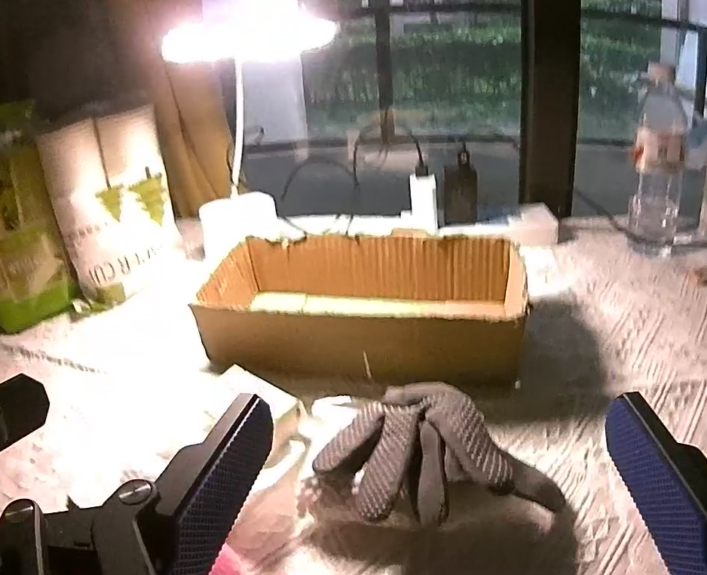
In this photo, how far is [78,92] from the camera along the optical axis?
1.687 feet

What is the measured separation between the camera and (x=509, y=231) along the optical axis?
518 mm

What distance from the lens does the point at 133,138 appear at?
1.494ft

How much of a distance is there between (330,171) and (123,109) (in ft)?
1.099

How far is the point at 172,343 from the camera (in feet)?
1.401

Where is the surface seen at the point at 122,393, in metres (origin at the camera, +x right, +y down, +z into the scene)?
(-0.207, 0.093, 0.367)

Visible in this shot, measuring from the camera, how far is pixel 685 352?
31.7 cm

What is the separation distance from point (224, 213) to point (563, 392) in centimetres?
40.3

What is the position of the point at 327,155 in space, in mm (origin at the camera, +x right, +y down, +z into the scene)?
(-43, -199, 687)

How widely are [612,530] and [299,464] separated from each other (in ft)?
0.647

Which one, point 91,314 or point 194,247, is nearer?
point 91,314

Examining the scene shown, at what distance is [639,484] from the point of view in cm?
8.5

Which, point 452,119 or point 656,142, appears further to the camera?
point 452,119

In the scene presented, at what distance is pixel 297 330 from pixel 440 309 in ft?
0.499

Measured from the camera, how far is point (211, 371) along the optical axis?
38.7cm

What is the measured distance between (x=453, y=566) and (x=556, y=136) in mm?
556

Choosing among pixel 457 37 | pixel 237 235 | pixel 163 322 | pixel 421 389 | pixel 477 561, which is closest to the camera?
pixel 477 561

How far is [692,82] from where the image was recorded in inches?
64.03

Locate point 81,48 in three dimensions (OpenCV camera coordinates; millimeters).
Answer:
(-390, -310, 495)

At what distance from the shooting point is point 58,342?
438 mm

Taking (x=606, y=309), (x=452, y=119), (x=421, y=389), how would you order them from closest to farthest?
(x=421, y=389) → (x=606, y=309) → (x=452, y=119)

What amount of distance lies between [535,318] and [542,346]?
0.043 meters

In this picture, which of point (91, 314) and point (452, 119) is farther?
point (452, 119)
